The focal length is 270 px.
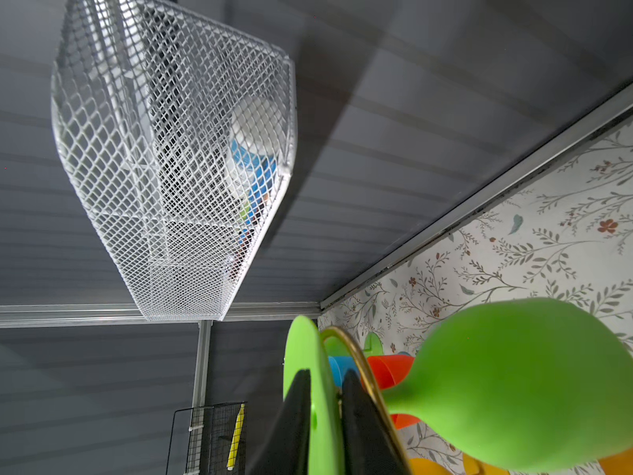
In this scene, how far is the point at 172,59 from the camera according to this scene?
0.577ft

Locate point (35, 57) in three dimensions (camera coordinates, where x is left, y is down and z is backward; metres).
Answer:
(0.213, -0.128, -0.206)

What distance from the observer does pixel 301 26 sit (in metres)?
0.203

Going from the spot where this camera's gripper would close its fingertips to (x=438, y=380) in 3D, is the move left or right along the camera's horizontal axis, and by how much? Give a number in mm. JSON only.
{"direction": "right", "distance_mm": 53}

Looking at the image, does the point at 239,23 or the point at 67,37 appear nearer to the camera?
the point at 67,37

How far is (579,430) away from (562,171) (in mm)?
305

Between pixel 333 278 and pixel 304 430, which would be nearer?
pixel 304 430

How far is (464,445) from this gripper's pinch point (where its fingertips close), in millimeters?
83

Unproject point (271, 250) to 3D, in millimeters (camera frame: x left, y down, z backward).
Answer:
(94, 25, -558)

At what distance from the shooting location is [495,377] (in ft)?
0.396

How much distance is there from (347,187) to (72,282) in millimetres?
628

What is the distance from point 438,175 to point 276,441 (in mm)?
400

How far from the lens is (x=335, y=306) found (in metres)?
0.846

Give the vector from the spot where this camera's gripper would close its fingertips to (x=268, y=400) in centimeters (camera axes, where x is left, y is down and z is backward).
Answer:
(15.0, 41.8, -73.6)

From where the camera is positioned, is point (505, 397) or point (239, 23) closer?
point (505, 397)

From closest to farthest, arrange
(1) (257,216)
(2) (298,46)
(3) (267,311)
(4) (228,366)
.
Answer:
(1) (257,216) < (2) (298,46) < (4) (228,366) < (3) (267,311)

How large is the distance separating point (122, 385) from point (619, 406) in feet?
3.037

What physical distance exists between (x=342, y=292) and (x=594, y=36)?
708 millimetres

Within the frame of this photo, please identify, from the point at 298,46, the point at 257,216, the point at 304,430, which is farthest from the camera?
the point at 298,46

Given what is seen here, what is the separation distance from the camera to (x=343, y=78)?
243 millimetres

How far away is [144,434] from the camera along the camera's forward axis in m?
0.698

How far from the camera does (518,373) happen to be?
12.1cm

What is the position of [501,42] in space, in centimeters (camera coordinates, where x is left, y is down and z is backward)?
(-16.4, -16.2, -22.6)

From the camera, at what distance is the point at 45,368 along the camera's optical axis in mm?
680

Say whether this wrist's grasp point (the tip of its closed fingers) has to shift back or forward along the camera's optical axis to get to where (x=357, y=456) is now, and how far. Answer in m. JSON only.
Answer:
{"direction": "back", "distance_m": 0.035}

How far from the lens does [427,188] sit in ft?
1.363

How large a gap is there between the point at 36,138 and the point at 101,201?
0.655ft
